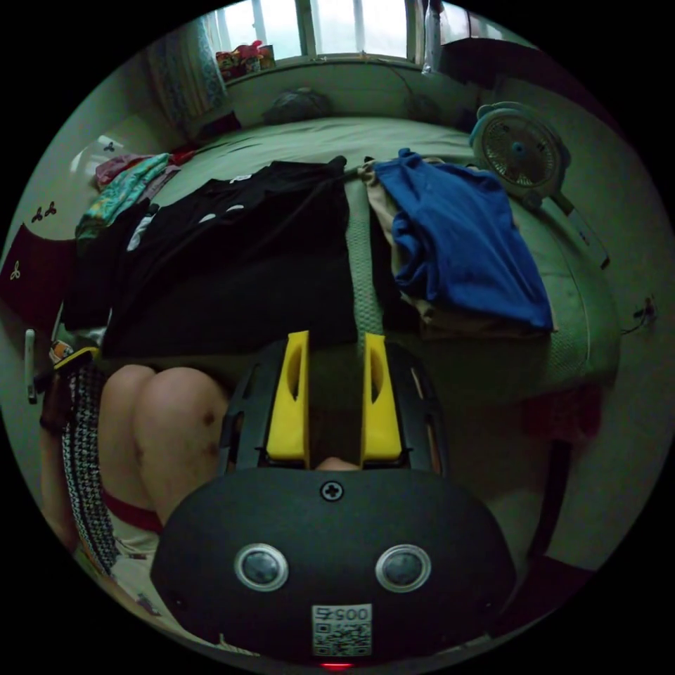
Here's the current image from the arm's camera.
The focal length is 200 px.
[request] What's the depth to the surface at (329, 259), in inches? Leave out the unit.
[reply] 10.1
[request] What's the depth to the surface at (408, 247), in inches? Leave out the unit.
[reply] 6.7
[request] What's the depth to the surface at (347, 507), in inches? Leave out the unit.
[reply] 1.6
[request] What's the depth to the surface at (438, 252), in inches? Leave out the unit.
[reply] 5.7
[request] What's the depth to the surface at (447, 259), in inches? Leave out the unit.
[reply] 5.8
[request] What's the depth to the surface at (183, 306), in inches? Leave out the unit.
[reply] 9.9
